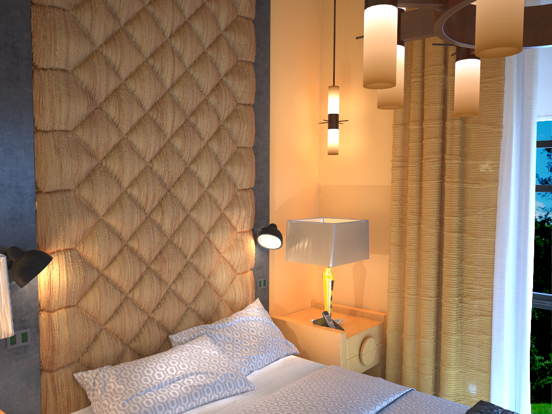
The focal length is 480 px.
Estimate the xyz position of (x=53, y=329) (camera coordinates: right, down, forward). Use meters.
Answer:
(-1.09, 0.55, 2.34)

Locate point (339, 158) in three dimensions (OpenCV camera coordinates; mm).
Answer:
(533, -486, 3986)

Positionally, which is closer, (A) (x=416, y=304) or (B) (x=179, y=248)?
(B) (x=179, y=248)

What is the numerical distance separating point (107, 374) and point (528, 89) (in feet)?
9.65

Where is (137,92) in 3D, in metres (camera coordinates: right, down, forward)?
(-0.77, -0.69, 2.64)

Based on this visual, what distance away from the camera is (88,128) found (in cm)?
243

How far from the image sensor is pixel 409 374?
343 centimetres

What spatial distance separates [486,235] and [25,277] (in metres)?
2.67

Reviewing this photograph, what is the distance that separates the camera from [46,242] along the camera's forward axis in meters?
2.31

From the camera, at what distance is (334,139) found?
3.74 m

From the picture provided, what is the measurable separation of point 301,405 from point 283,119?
2.20 metres

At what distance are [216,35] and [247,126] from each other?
61cm

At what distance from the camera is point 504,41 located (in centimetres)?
91

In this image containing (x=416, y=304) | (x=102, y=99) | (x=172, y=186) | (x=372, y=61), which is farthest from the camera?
(x=416, y=304)

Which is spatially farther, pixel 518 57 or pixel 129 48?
pixel 518 57

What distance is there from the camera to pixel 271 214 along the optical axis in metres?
3.68

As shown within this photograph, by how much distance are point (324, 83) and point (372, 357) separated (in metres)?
2.25

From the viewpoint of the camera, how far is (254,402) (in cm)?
254

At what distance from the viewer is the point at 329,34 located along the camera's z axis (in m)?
3.99

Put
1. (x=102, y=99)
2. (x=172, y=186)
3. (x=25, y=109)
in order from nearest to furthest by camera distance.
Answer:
1. (x=25, y=109)
2. (x=102, y=99)
3. (x=172, y=186)

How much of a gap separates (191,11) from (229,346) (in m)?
2.06

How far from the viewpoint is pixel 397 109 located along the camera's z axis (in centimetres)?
342
